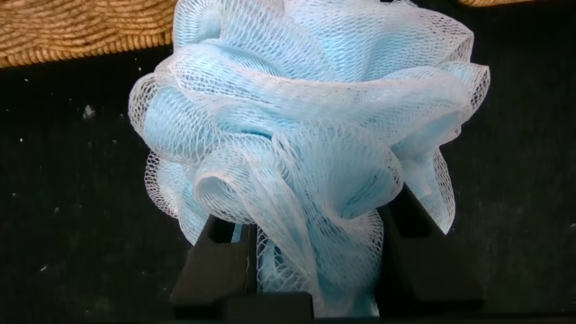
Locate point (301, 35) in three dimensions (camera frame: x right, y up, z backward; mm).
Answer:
(5, 35, -80)

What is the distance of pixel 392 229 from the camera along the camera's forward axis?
7.7 cm

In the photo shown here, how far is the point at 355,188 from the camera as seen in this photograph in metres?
0.077

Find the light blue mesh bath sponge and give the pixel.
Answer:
(306,126)

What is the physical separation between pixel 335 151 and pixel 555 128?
183 millimetres

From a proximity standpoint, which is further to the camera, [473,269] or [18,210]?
[473,269]

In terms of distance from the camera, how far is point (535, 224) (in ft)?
0.584

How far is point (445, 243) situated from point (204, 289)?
0.197ft

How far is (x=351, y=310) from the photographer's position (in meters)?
0.081

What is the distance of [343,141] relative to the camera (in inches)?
2.90

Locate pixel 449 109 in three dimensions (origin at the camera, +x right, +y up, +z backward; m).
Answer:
(0.046, 0.014, -0.080)

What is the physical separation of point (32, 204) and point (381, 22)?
0.540 ft

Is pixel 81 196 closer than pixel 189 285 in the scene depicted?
No

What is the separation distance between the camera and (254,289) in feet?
0.239

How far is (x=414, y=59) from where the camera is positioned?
0.088 m

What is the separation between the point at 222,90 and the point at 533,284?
0.225m

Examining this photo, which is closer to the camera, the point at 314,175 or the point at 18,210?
the point at 314,175

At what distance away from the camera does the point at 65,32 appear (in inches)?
4.43
